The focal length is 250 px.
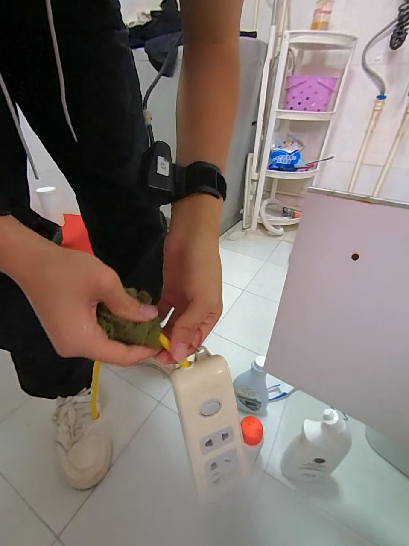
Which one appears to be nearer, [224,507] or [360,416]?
[360,416]

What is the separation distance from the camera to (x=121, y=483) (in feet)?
1.815

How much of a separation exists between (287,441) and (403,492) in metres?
0.264

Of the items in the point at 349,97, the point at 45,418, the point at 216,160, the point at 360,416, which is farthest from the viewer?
the point at 349,97

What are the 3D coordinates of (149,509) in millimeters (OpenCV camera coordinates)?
(-116, 496, 529)

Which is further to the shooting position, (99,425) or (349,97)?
(349,97)

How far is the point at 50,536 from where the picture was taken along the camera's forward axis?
48.1 centimetres

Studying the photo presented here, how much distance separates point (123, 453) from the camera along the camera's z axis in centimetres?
58.8

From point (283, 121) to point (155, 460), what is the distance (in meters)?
1.831

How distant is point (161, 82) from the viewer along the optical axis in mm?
1194

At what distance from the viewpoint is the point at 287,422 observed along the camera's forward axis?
0.666 m

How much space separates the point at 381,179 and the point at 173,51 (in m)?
1.340

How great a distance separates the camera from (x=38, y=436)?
23.89 inches

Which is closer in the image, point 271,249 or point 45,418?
point 45,418

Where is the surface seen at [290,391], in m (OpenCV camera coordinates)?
(0.249, 0.342, 0.724)

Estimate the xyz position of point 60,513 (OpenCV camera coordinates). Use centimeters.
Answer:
(-28.9, 48.2, 50.5)

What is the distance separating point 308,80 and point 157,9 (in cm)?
91.6

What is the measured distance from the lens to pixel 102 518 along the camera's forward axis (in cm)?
51.0

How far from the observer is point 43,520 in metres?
0.499

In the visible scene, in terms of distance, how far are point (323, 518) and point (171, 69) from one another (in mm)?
1624

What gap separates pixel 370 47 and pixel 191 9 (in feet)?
5.332

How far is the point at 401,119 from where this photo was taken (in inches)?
53.44

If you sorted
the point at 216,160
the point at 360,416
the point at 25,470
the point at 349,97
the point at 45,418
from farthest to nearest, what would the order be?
1. the point at 349,97
2. the point at 45,418
3. the point at 25,470
4. the point at 360,416
5. the point at 216,160
